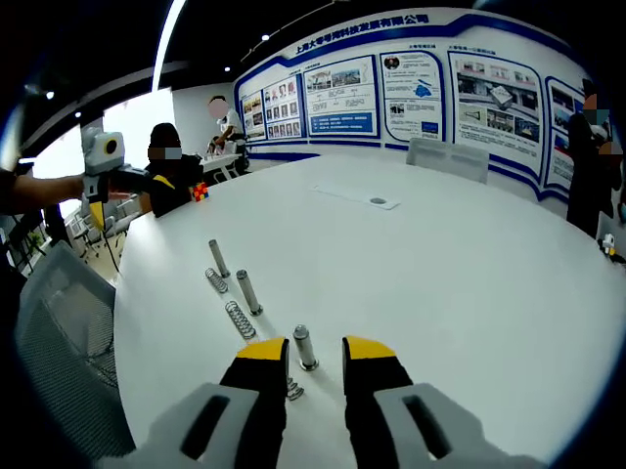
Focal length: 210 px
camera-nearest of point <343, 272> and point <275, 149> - point <343, 272>
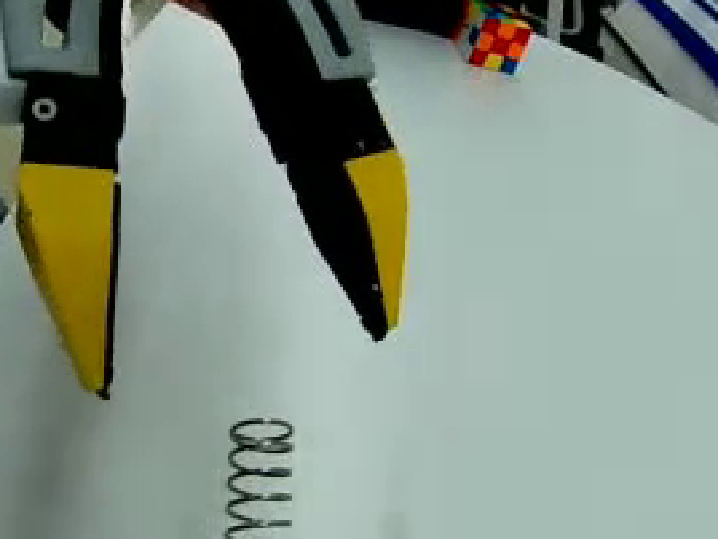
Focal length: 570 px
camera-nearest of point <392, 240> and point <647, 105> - point <392, 240>
